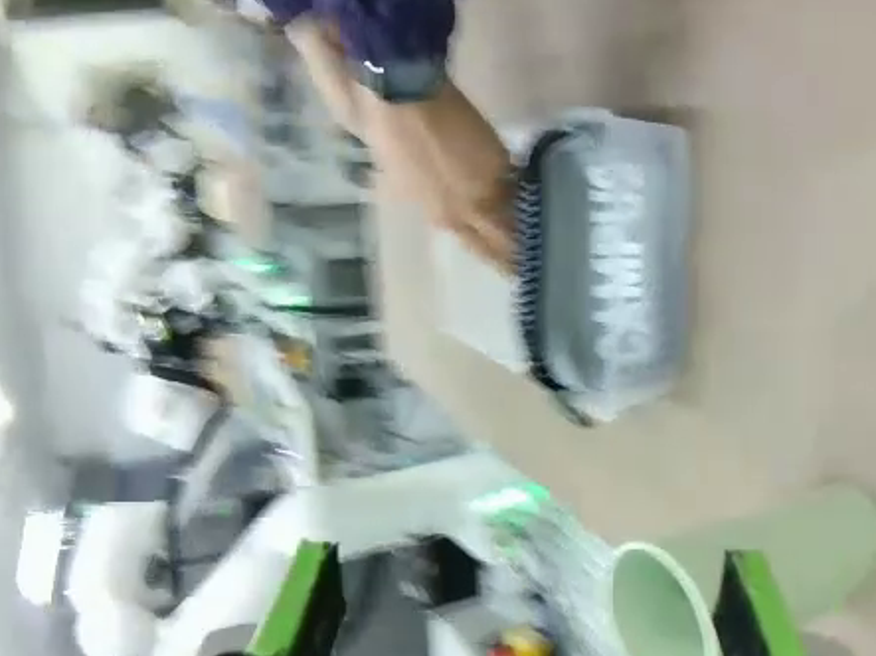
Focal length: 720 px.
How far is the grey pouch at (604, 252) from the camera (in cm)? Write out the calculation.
True size ≈ 20.9 cm
Opposite edges: (604, 115), (604, 417)
Size in pixels = 417 − 115 = 302 px
Distance from the camera = focal length × true size ÷ size in pixels = 720 × 20.9 ÷ 302 = 49.8 cm
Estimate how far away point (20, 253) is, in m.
4.737
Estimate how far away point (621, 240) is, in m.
0.499
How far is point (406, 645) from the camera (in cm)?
381.9
